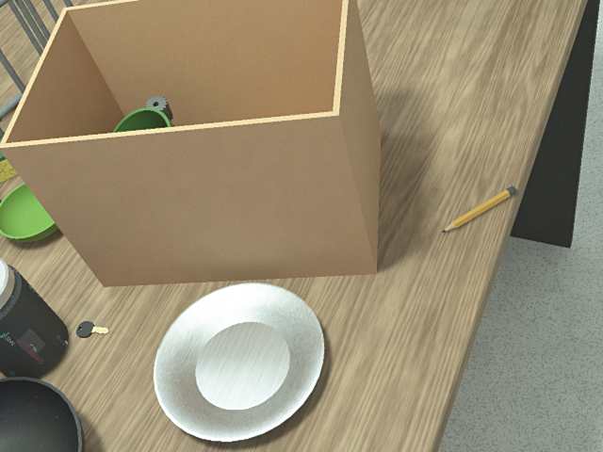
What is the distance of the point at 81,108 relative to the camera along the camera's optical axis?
772mm

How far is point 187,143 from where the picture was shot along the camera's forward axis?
0.612m

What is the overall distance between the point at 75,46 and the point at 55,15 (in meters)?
0.188

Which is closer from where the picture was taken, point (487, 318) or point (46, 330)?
point (46, 330)

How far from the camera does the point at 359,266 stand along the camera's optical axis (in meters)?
0.731

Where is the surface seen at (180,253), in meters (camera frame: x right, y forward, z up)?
(-0.122, 0.741, -0.028)

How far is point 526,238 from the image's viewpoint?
1.461m

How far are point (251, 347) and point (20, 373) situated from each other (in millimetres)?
233

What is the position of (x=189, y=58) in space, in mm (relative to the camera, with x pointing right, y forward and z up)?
(-120, 791, 180)

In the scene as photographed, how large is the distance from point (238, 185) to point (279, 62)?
197mm

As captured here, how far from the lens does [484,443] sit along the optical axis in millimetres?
1231

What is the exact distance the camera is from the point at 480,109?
84.9 centimetres

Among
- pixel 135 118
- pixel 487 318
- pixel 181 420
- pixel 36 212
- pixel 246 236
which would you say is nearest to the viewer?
pixel 181 420

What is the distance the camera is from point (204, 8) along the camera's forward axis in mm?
738

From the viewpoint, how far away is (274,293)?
0.729 m

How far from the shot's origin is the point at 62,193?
26.76 inches

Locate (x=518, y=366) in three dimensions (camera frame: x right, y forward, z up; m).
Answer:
(0.385, 1.302, -0.250)

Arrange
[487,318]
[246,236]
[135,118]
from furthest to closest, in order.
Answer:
[487,318]
[135,118]
[246,236]

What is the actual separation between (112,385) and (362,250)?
279mm

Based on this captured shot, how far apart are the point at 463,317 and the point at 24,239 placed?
498 millimetres

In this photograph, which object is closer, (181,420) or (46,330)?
(181,420)

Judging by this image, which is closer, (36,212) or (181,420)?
(181,420)

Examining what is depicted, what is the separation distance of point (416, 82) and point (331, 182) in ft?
1.056
